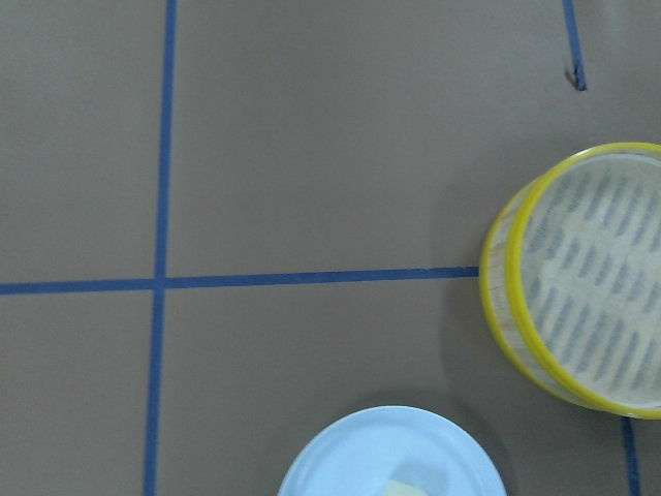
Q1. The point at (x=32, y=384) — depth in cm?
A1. The point at (x=32, y=384) sits about 41.3 cm away.

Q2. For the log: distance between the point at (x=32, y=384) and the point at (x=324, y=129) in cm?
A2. The distance is about 34.8 cm.

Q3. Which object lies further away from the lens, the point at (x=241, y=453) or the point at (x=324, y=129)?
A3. The point at (x=324, y=129), it's more distant.

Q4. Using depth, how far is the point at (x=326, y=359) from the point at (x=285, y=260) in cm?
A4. About 9.6 cm.

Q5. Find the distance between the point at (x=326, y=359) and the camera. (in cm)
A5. Roughly 42.3 cm.

